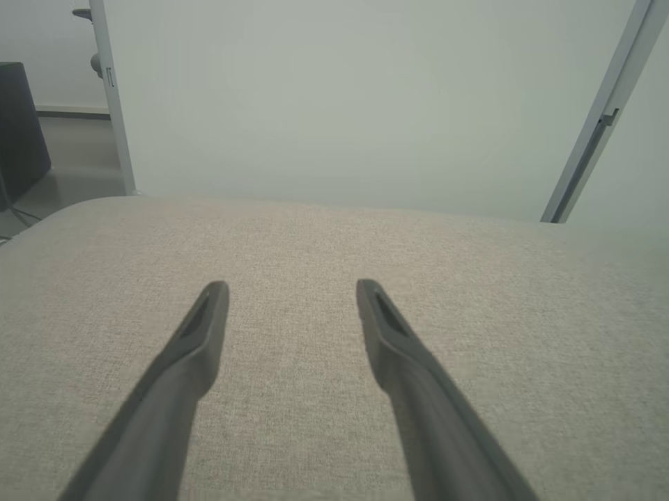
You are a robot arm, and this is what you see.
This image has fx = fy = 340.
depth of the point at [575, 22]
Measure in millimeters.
650
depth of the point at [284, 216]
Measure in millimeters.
446
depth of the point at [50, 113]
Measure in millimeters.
2273
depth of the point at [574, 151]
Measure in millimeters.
779
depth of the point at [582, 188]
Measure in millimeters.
826
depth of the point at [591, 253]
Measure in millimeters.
432
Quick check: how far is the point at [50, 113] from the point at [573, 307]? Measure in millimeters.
3197
